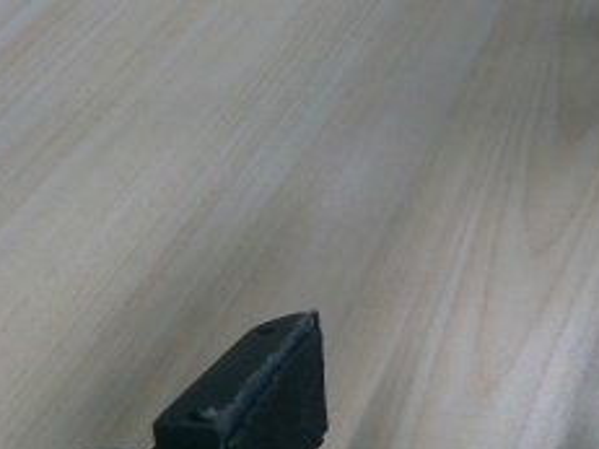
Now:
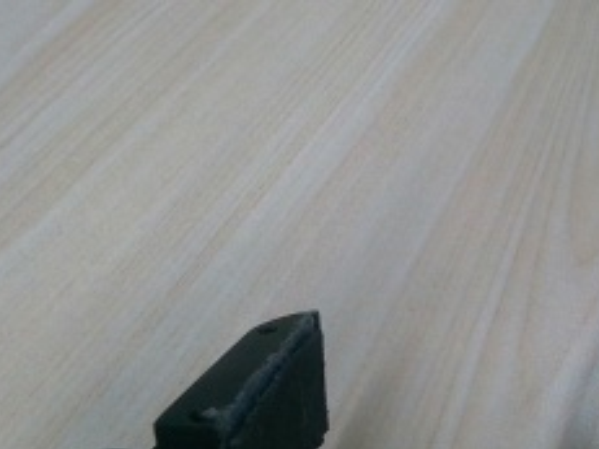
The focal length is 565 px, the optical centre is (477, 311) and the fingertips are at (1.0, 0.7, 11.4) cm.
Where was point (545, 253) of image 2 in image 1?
[502, 244]
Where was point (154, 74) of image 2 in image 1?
[103, 85]
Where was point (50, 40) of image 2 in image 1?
out of view
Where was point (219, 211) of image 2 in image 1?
[173, 220]
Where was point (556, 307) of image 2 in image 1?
[513, 298]
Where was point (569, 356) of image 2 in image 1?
[525, 346]
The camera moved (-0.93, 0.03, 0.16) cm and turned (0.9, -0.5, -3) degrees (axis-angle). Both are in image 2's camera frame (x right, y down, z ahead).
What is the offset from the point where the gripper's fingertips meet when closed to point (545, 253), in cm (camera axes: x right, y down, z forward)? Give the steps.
Same point in image 1: (502, 244)
Lens distortion: small
Corrected for the turn = (502, 244) rotated by (-0.9, 0.5, 3) degrees = (510, 254)
Disparity in x = 510 - 545 = -35 px
Pixels from centre = 510 - 477 = 33 px
Depth = (focal length * move right - pixels from centre * move ahead) / disparity = (565 * (-0.93) - 33 * 0.16) / (-35) = (-525.45 - 5.28) / (-35) = -530.73 / (-35) = 15.2 cm
Right of the camera = (x - centre x) * depth / focal length = (545 - 477) * 15.2 / 565 = 1.8 cm
Down from the camera = (y - centre y) * depth / focal length = (253 - 311) * 15.2 / 565 = -1.6 cm
From the fingertips = (right, down, depth) - fingertips = (1.8, -1.6, 15.2) - (1.0, 0.7, 11.4) = (0.8, -2.3, 3.8) cm
Between the fingers? no
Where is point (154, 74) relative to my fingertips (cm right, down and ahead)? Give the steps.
Same point in image 1: (103, 85)
Lens distortion: small
Corrected for the turn = (103, 85) rotated by (-0.9, 0.5, 3) degrees = (124, 78)
Disparity in x = 124 - 154 = -30 px
Pixels from centre = 124 - 477 = -353 px
Depth = (focal length * move right - pixels from centre * move ahead) / disparity = (565 * (-0.93) - (-353) * 0.16) / (-30) = (-525.45 - (-56.48)) / (-30) = -468.97 / (-30) = 15.6 cm
Right of the camera = (x - centre x) * depth / focal length = (154 - 477) * 15.6 / 565 = -8.9 cm
Down from the camera = (y - centre y) * depth / focal length = (74 - 311) * 15.6 / 565 = -6.5 cm
From the fingertips = (right, down, depth) - fingertips = (-8.9, -6.5, 15.6) - (1.0, 0.7, 11.4) = (-9.9, -7.2, 4.2) cm
Between the fingers? no
